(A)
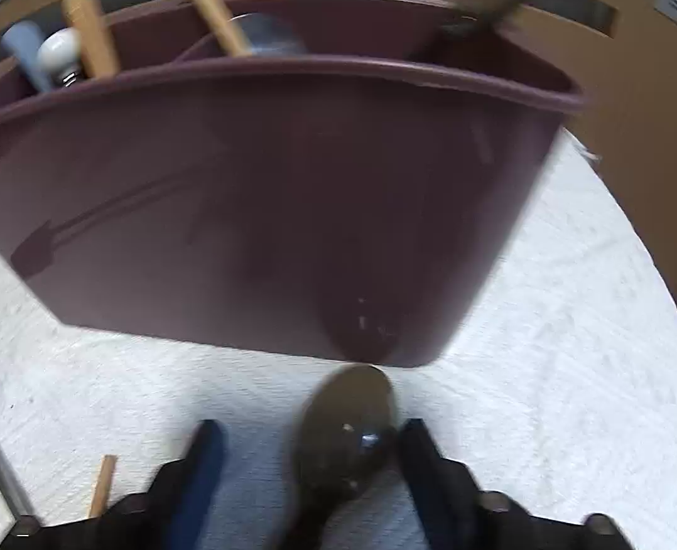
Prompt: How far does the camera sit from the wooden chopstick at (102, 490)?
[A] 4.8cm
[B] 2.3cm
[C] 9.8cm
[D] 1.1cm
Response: C

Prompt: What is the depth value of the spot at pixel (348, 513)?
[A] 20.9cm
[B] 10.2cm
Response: B

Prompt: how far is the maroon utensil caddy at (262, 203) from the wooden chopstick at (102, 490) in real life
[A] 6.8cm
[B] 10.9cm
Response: B

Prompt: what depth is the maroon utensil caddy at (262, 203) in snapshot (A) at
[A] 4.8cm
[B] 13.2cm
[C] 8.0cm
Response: C

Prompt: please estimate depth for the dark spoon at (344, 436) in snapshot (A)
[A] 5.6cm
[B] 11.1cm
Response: B

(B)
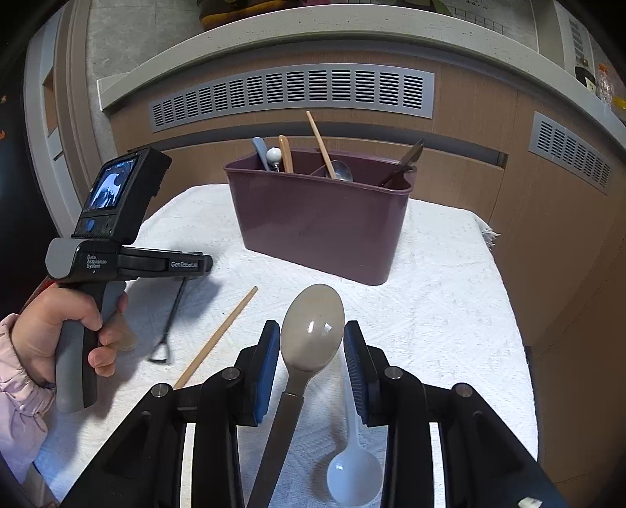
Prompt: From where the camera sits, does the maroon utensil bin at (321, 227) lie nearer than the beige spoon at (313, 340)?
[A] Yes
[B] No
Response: B

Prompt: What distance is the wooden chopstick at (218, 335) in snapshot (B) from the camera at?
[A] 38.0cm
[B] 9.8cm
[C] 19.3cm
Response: C

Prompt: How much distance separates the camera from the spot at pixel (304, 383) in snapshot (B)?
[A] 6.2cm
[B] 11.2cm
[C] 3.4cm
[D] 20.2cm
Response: B

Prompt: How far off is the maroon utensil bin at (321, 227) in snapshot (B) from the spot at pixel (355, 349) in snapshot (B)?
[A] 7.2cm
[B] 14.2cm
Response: B

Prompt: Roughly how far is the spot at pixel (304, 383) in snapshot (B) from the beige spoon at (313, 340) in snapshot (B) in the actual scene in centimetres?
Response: 2.4cm

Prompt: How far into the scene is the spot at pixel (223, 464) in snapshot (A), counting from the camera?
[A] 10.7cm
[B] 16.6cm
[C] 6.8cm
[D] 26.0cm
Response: A

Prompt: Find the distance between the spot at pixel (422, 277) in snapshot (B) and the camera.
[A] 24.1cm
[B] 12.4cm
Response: A

